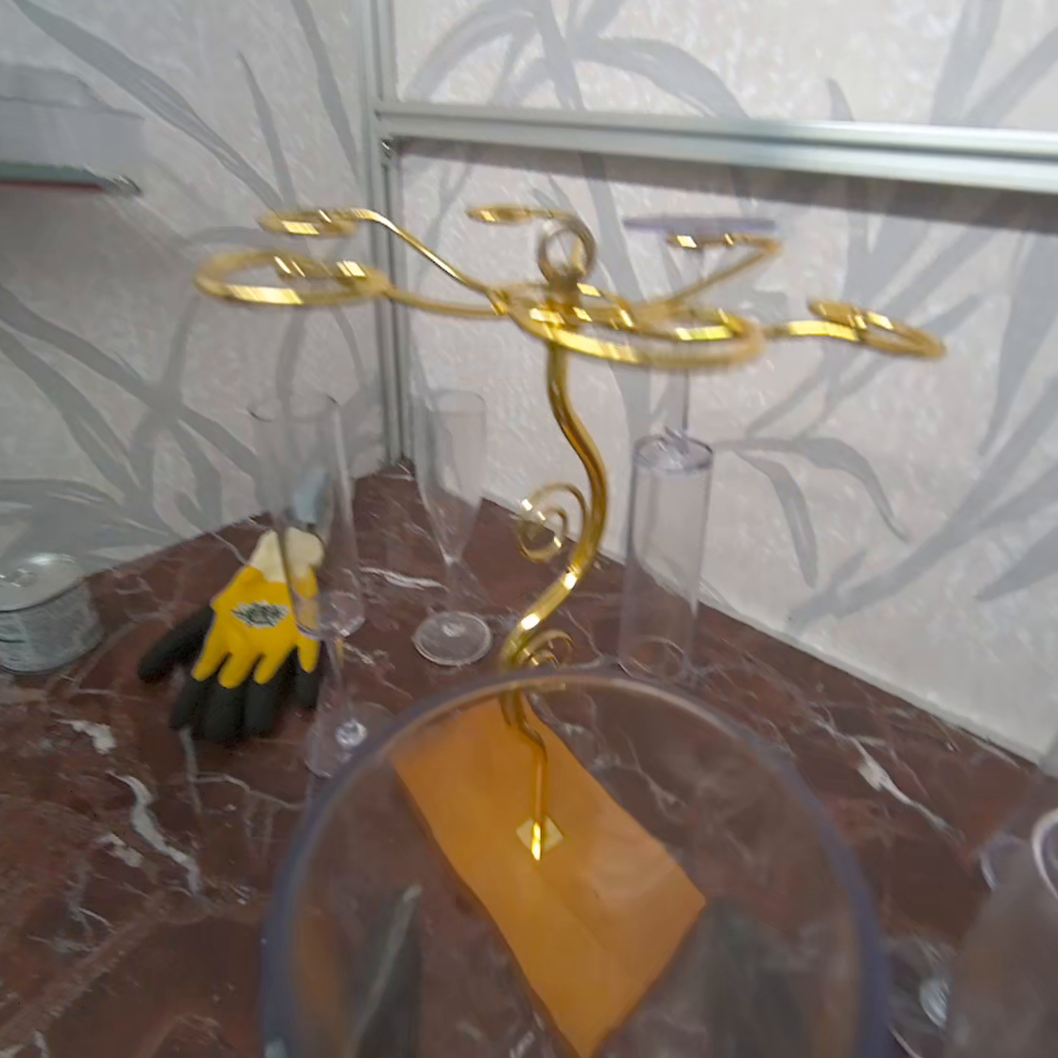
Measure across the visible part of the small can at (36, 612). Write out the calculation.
Actual span ≈ 9.0 cm
Endpoints: (17, 560), (57, 666)
Apparent span = sqrt((57 - 17)^2 + (666 - 560)^2) = 113 px
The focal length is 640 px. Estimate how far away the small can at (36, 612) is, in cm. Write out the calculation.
Depth = focal length * actual span / apparent span = 640 * 9.0 / 113 = 51.0 cm
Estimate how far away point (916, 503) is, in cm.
54.1
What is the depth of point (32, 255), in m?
0.57
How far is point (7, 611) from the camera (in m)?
0.49
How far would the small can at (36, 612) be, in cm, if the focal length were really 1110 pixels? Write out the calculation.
Depth = focal length * actual span / apparent span = 1110 * 9.0 / 113 = 88.4 cm
